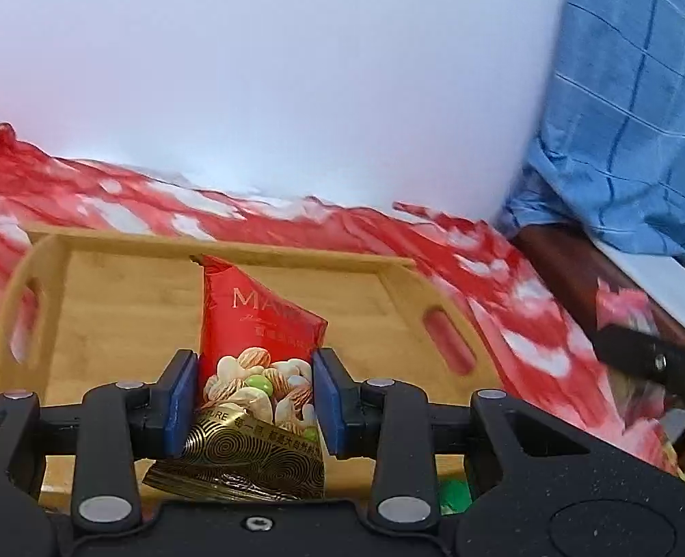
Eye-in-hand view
Please tell me the depth of the red snack pouch @ 254,354 as seen from the camera. Approximately 14.7 cm
Taking depth into account, what's the distance between the bamboo tray @ 124,285 and the red snack pouch @ 254,354? Approximately 28.3 cm
what is distance of the spot at pixel 682,258 to the camera Approximately 88.8 cm
What depth would a depth sensor at the camera report for the bamboo tray @ 124,285? Approximately 38.6 cm
Tell me the depth offset from the spot at pixel 224,196 to the spot at pixel 649,252. Approximately 19.8 cm
